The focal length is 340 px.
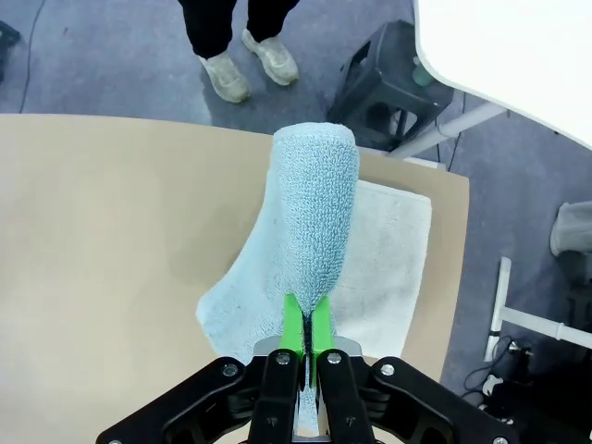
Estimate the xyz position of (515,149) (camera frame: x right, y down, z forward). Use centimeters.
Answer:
(108.5, -39.7, 138.9)

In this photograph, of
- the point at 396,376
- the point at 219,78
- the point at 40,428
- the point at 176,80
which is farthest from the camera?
the point at 176,80

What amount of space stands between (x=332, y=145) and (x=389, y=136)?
4.151 feet

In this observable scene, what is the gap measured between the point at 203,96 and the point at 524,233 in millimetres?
1582

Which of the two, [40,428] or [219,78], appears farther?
[219,78]

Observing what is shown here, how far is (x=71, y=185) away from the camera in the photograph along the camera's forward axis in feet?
1.043

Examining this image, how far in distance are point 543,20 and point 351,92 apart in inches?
26.73

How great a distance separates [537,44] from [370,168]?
43.5 centimetres

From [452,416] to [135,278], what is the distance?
1.089 ft

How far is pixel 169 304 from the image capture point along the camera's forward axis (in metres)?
0.332

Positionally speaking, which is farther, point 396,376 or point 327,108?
point 327,108

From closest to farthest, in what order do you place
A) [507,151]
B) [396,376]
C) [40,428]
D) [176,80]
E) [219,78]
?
[396,376] → [40,428] → [219,78] → [176,80] → [507,151]

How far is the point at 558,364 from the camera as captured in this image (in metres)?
1.419

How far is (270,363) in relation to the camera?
10.0cm

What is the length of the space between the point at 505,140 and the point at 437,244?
139.6cm

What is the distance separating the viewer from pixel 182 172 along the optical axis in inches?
13.24

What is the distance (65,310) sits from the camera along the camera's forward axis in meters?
0.314

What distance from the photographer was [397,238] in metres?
0.342

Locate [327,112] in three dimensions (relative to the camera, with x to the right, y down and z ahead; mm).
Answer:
(121, -462, 1268)

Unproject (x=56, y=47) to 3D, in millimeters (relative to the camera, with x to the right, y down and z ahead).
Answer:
(-1124, -850, 1107)

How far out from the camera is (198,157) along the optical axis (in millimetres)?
339

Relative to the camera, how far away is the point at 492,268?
1358mm

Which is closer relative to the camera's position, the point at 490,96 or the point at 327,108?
the point at 490,96
